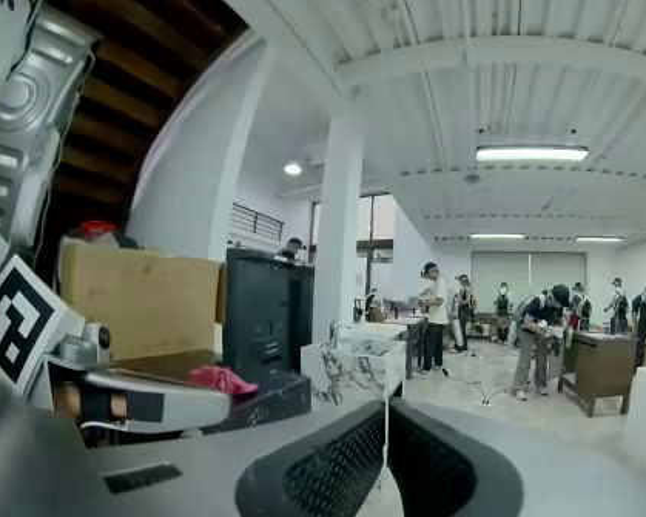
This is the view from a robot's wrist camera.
Quick one: point (265, 96) or point (350, 337), which is farther out from the camera?
Point (265, 96)
Calculate the distance from point (558, 107) to point (350, 337). No need to be exact. Say it as you would aloud.
Two hundred eighty-six centimetres
what is distance of point (367, 156) to the camera
No need to be exact. Say it as you would aloud.
Two hundred seventy centimetres
Point (585, 249) vs point (258, 395), which is nearer the lens?
Point (258, 395)
Distance of point (558, 107) from the lens? No need to be exact. Say it as you would aloud.
One hundred thirty-four centimetres
what depth is point (501, 400) at
No need to be exact. Say it as you would aloud.
One hundred sixty-eight centimetres
Find the distance between point (265, 96) and point (367, 156). No need to be exact. Say it as you would aloud.
One hundred fifty-four centimetres
how far between point (258, 395) and point (501, 400)
No need to be exact. Say it as you would aloud.
Two hundred fifty-nine centimetres
